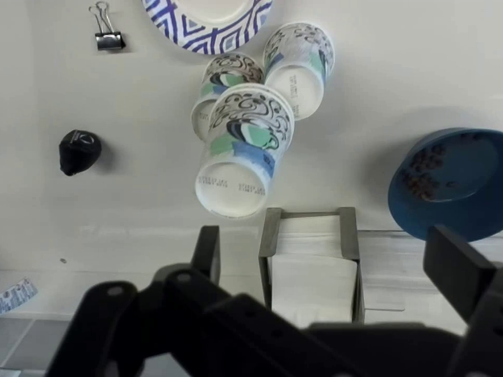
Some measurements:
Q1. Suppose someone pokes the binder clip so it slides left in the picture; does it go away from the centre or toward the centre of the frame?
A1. away from the centre

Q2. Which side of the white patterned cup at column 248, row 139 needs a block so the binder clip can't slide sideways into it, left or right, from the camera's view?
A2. left

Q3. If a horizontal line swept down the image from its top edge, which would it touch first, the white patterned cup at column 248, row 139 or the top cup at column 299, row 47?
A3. the top cup

